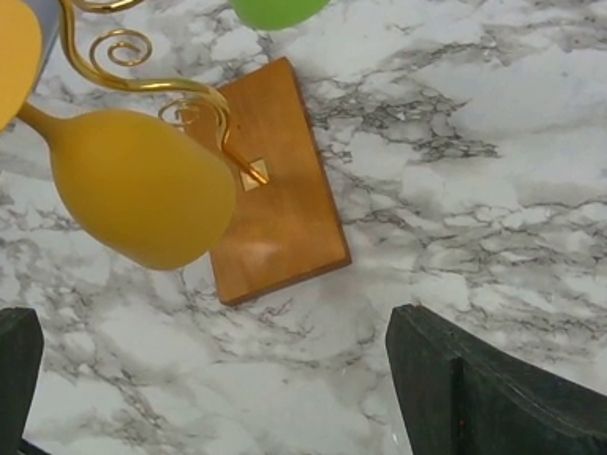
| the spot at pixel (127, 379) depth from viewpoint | 57.7 centimeters. |
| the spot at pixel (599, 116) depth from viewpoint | 49.9 centimeters. |
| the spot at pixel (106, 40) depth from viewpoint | 71.9 centimeters. |
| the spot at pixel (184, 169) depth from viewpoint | 33.3 centimeters. |
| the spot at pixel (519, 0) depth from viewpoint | 55.1 centimeters. |
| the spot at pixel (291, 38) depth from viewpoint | 62.4 centimeters. |
